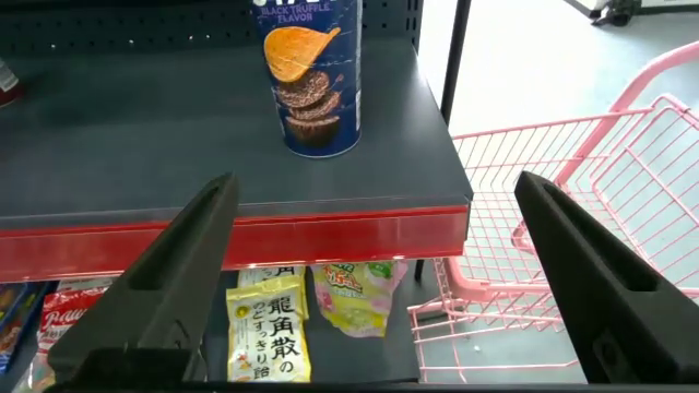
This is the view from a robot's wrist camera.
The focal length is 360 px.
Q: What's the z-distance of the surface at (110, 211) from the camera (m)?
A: Maybe 0.231m.
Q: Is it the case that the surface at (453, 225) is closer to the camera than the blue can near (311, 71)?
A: no
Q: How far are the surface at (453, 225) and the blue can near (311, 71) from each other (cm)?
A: It's about 14.2cm.
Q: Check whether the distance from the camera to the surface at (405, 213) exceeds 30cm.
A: no
